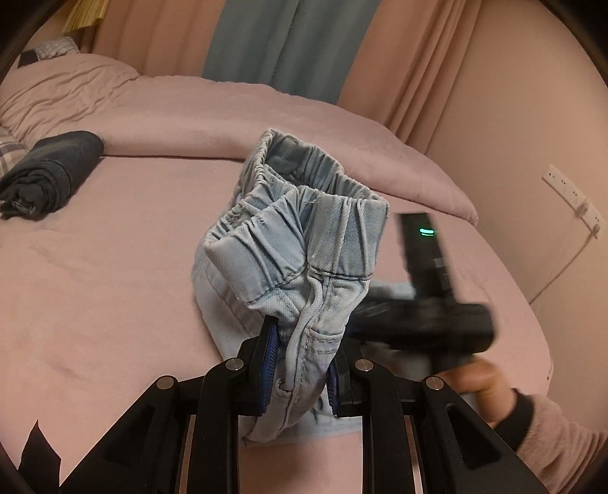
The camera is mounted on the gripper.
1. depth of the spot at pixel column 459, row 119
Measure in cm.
101.0 cm
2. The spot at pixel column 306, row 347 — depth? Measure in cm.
8.6 cm
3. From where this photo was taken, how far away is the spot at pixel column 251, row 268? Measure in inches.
3.6 in
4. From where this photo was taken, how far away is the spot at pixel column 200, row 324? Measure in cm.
21.0 cm
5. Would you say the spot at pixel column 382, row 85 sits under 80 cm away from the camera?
nope
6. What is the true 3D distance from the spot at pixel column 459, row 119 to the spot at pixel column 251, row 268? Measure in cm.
156.4 cm
